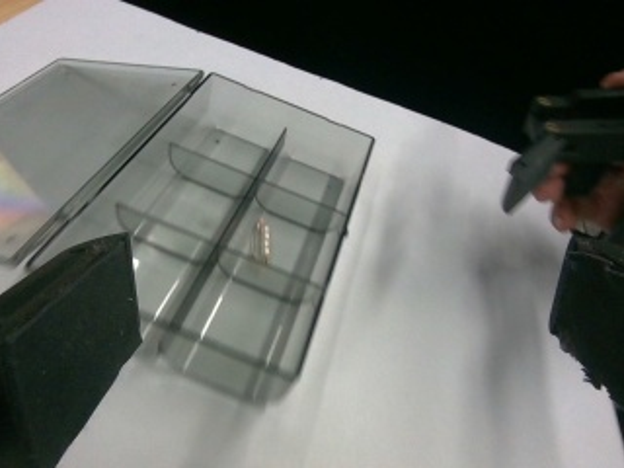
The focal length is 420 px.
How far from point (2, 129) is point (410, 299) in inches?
11.28

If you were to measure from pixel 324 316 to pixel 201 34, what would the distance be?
0.310 m

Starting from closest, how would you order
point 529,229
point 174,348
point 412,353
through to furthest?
point 174,348 → point 412,353 → point 529,229

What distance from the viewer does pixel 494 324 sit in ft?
0.920

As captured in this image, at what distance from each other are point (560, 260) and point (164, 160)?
31.0cm

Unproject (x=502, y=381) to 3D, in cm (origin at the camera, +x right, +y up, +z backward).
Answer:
(11.4, -8.8, -25.5)

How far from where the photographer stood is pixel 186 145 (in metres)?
0.300

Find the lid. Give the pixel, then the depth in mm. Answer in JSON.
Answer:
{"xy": [18, 155], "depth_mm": 261}

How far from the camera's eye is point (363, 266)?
281 mm

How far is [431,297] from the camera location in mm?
280

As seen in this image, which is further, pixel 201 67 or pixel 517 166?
pixel 201 67

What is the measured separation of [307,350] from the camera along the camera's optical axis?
0.187m

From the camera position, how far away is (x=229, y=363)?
180mm

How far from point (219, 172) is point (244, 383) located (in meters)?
0.137

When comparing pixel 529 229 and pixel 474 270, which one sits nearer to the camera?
pixel 474 270

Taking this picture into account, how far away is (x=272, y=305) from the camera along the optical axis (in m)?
0.243

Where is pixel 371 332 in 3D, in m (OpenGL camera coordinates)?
(0.035, -0.058, -0.251)

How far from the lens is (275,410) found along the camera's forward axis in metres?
0.209
